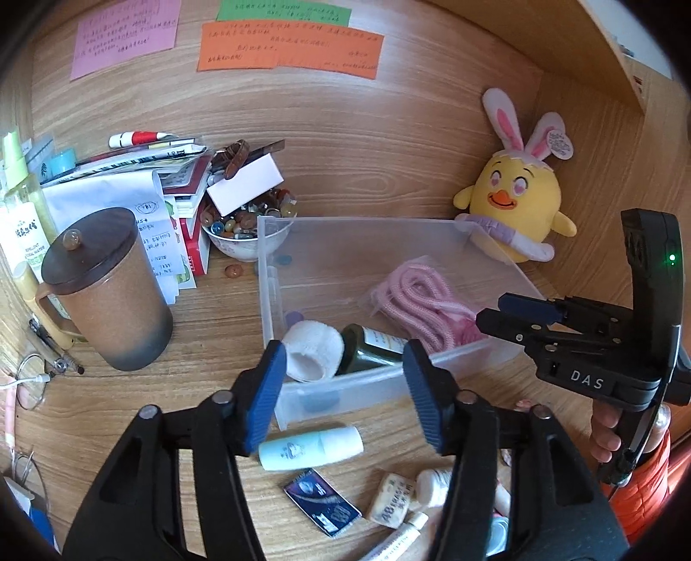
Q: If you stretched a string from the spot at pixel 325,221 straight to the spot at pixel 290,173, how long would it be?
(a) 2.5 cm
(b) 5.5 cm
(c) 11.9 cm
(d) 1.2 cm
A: c
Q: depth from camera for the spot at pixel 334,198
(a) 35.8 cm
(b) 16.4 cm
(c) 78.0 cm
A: a
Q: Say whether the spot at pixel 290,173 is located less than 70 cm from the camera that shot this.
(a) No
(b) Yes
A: b
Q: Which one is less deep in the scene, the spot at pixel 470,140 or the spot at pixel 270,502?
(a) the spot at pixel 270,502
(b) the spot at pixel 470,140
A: a
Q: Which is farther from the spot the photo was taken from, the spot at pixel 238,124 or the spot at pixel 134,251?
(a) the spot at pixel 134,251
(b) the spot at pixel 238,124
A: b
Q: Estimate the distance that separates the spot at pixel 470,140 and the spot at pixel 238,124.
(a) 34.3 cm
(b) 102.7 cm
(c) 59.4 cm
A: a
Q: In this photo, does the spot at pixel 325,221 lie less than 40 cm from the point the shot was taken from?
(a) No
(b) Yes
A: b
